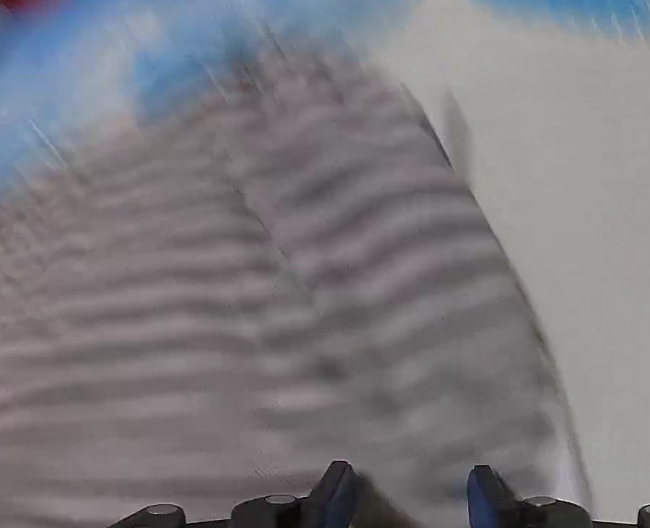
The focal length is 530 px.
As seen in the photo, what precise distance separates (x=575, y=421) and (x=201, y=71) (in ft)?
1.082

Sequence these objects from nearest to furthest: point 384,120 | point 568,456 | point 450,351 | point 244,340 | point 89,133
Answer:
1. point 568,456
2. point 450,351
3. point 244,340
4. point 384,120
5. point 89,133

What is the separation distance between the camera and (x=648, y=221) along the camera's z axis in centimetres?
19.2

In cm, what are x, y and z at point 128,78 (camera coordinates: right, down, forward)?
(-16.5, -15.7, 41.0)

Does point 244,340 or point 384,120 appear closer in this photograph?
point 244,340

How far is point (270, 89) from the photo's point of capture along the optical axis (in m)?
0.316

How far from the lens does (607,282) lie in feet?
0.610

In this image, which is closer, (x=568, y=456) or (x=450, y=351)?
(x=568, y=456)

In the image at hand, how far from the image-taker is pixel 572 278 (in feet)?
0.629

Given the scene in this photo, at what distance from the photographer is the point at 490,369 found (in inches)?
7.12

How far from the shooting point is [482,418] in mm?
173

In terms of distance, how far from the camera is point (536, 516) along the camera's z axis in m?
0.086

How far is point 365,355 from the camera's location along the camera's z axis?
200 mm

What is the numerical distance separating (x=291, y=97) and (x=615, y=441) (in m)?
0.245

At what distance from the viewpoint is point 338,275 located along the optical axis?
0.733ft

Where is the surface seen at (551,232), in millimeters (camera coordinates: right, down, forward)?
(90, -15, 205)

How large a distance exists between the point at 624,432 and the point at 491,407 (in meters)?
0.048

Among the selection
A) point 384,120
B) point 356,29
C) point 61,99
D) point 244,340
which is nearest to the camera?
point 244,340

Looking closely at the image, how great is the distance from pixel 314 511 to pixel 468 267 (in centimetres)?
13.1

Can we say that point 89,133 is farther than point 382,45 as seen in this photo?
Yes

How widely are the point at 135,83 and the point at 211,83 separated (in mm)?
93

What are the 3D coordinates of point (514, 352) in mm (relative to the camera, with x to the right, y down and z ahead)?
(67, 31, 182)

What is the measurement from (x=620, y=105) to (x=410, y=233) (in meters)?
0.125
